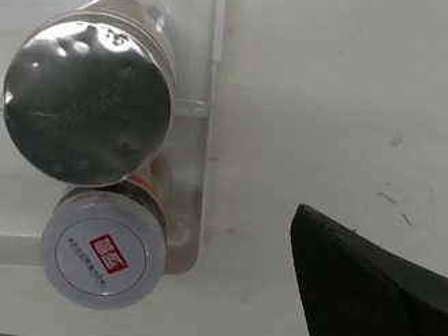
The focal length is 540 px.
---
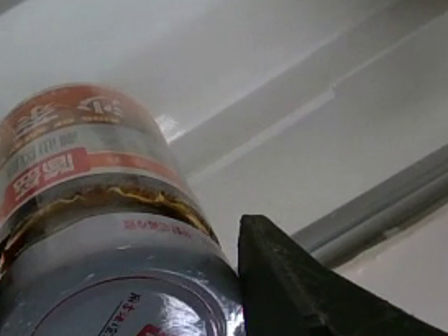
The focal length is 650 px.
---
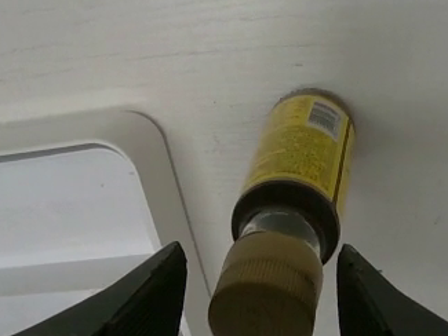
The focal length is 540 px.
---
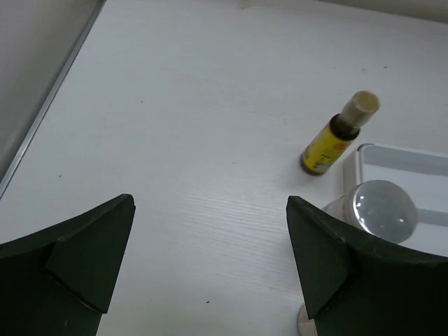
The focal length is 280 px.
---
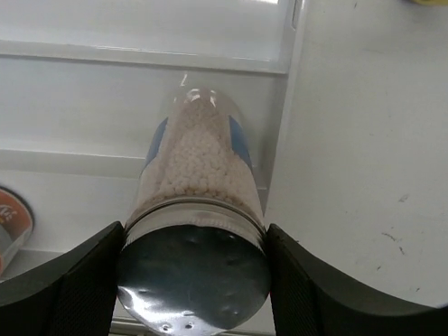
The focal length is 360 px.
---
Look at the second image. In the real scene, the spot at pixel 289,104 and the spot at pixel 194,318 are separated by 16 centimeters, point to point.
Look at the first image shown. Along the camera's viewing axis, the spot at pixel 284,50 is 32 centimeters out.
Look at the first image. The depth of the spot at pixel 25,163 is 33 centimeters.
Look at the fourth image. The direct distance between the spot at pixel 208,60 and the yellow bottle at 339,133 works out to 28 centimeters.
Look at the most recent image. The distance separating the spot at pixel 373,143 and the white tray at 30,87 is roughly 25 centimeters.
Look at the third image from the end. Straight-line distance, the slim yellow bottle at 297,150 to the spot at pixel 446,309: 16 centimeters.
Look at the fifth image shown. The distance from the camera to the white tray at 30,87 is 24 centimeters.
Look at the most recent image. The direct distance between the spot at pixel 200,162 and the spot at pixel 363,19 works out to 16 centimeters.
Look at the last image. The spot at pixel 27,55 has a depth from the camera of 23 centimeters.
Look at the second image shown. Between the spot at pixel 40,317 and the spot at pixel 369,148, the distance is 25 centimeters.
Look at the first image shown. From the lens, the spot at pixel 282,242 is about 37 centimeters away.
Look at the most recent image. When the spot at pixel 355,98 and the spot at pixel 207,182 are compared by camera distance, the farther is the spot at pixel 355,98.
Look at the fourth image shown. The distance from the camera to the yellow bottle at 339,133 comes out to 31 centimeters.
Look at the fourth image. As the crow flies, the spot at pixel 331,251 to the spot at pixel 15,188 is 43 centimeters.
